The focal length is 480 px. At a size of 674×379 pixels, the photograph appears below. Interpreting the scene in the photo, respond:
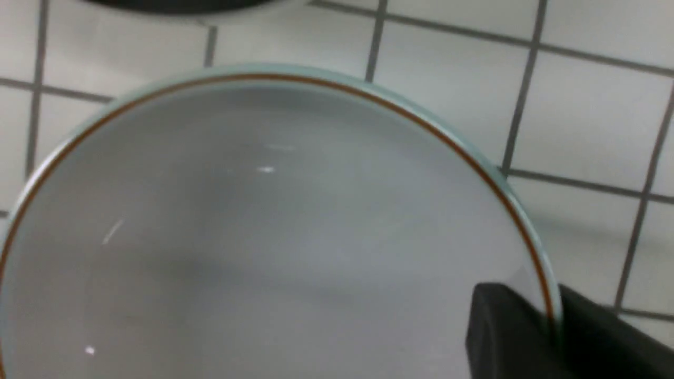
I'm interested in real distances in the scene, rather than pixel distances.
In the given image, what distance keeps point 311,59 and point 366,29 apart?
18mm

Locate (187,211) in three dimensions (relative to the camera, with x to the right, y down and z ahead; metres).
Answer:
(-0.046, 0.004, 0.139)

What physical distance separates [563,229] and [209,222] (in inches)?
4.32

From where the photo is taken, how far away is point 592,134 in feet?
0.49

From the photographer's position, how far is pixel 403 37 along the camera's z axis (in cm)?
14.0

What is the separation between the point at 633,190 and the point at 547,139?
33 millimetres

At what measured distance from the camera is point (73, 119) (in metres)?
0.14

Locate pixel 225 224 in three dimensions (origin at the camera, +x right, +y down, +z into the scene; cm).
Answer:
(-3.5, 0.8, 14.0)

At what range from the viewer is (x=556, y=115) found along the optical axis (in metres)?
0.15

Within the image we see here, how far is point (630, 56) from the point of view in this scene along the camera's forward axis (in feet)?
0.48

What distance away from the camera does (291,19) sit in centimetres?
13.7

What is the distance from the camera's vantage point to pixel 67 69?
13.4cm

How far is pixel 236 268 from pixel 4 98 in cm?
8.0

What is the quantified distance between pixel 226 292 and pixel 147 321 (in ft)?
0.08

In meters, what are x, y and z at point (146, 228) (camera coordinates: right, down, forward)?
(-0.058, 0.009, 0.139)

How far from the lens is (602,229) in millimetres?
154

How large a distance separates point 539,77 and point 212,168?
0.10 meters

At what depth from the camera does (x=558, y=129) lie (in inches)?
5.82
